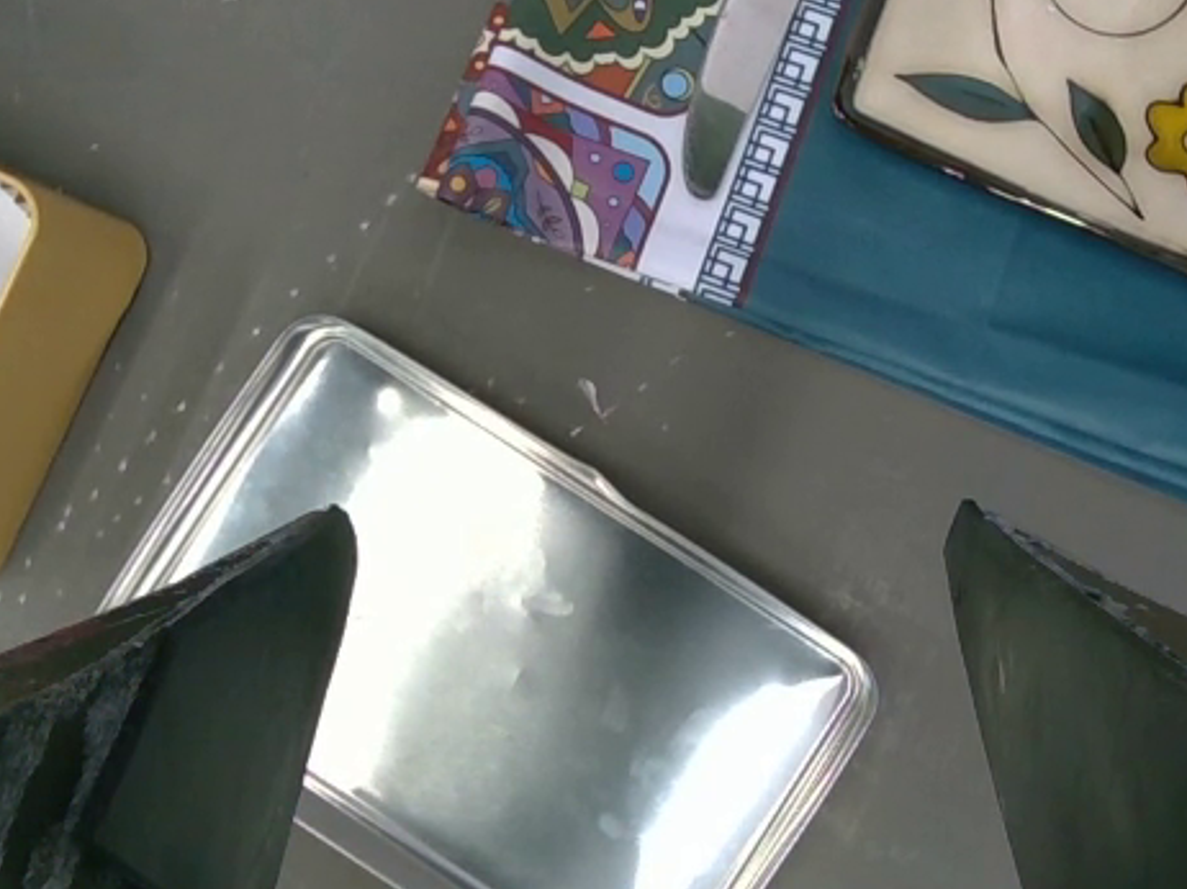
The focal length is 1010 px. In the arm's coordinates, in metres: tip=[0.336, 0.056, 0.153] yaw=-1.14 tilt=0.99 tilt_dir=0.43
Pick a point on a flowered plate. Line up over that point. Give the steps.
Flowered plate: at (1106, 37)
Spot straight below the gripper: (651, 527)
Error right in the picture ~ 0.128 m
Error up in the picture ~ 0.139 m
Picture right, in the arm's axes = (cos(yaw), sin(yaw)) = (cos(-1.14), sin(-1.14)) = (0.418, -0.909)
Picture up, in the arm's axes = (-sin(yaw), cos(yaw)) = (0.909, 0.418)
Move = error right * picture right + error up * picture up = 0.128 * (0.418, -0.909) + 0.139 * (0.909, 0.418) = (0.180, -0.058) m
Goal = tip + move = (0.336, 0.056) + (0.180, -0.058) = (0.516, -0.002) m
Length of the move = sqrt(0.180**2 + (-0.058)**2) = 0.189 m
Lined up to begin with (within 0.02 m)? 0.189 >= 0.02, so no
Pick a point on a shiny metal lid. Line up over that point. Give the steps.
Shiny metal lid: at (581, 738)
Spot straight below the gripper: (651, 527)
Error right in the picture ~ -0.019 m
Error up in the picture ~ -0.060 m
Picture right, in the arm's axes = (cos(yaw), sin(yaw)) = (cos(-1.14), sin(-1.14)) = (0.418, -0.909)
Picture up, in the arm's axes = (-sin(yaw), cos(yaw)) = (0.909, 0.418)
Move = error right * picture right + error up * picture up = -0.019 * (0.418, -0.909) + (-0.060) * (0.909, 0.418) = (-0.062, -0.008) m
Goal = tip + move = (0.336, 0.056) + (-0.062, -0.008) = (0.274, 0.048) m
Length of the move = sqrt((-0.062)**2 + (-0.008)**2) = 0.063 m
Lined up to begin with (within 0.02 m)? 0.063 >= 0.02, so no
